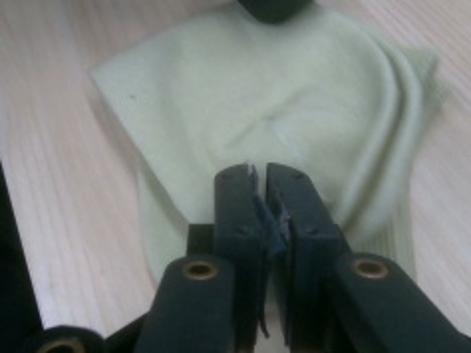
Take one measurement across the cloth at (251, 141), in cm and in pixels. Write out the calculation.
Physical span ≈ 8.3 cm
Endpoints: (133, 143), (421, 139)
Span in the image = √((421 - 133)² + (143 - 139)²) = 288 px
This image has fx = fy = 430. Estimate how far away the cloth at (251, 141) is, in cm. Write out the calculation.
Distance from the camera = focal length · physical span / span in the image = 430 · 8.3 / 288 = 12.4 cm
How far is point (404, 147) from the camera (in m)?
0.116
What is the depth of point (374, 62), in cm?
12.1
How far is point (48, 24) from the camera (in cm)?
17.6
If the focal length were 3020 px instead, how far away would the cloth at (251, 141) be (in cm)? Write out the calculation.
Distance from the camera = focal length · physical span / span in the image = 3020 · 8.3 / 288 = 87.0 cm
